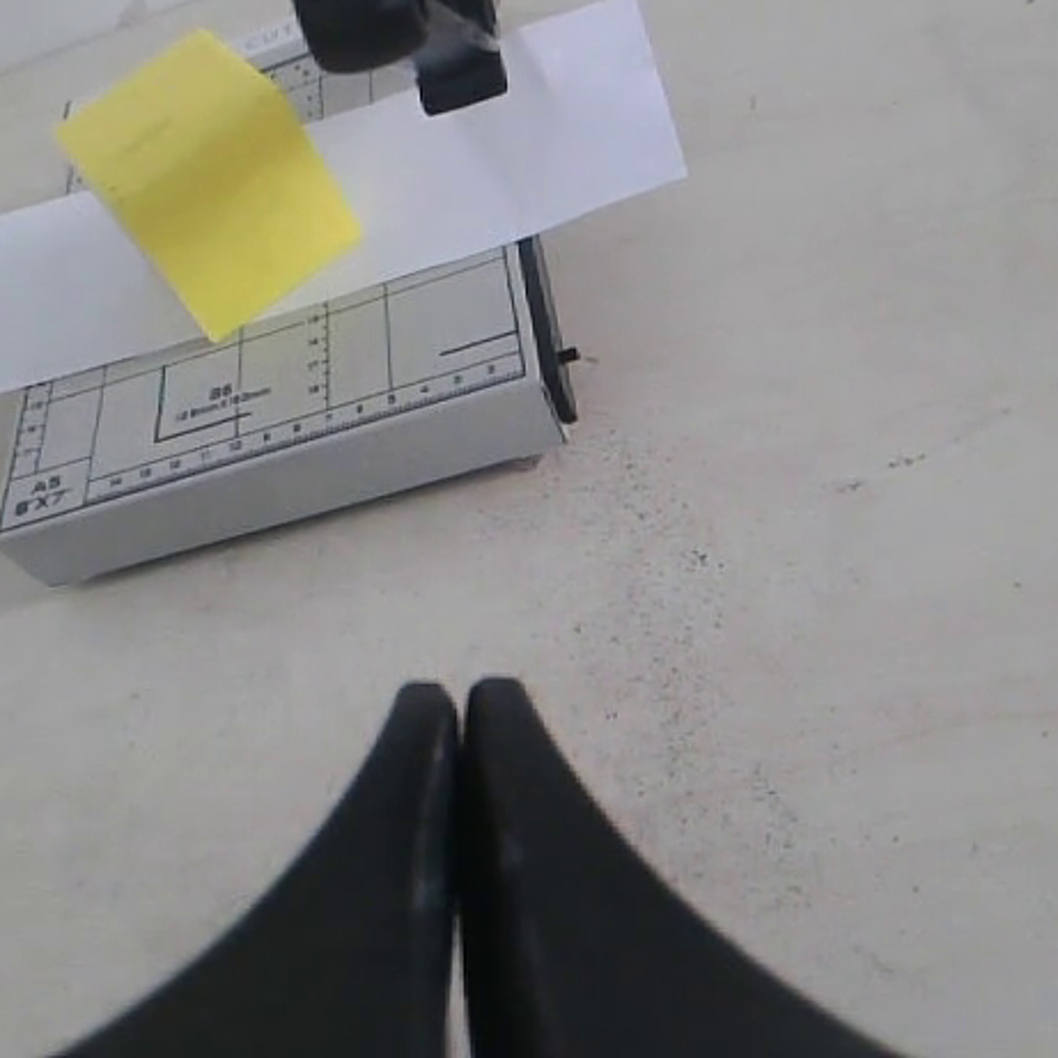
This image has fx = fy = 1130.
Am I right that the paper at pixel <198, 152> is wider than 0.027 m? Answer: Yes.
